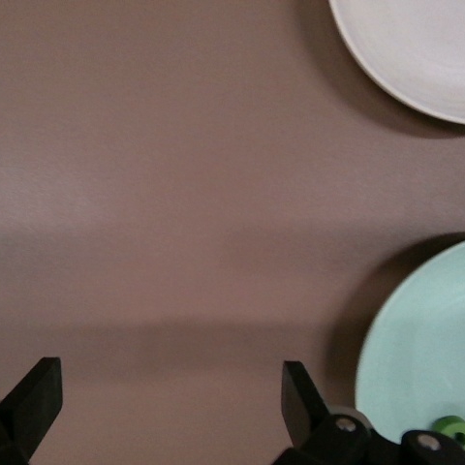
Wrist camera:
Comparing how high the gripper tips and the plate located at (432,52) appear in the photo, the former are lower.
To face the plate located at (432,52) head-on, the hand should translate 16 centimetres to the right and 17 centimetres up.
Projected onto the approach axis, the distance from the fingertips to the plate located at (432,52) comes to 9 centimetres.
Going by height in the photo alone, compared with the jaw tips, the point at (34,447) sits lower.
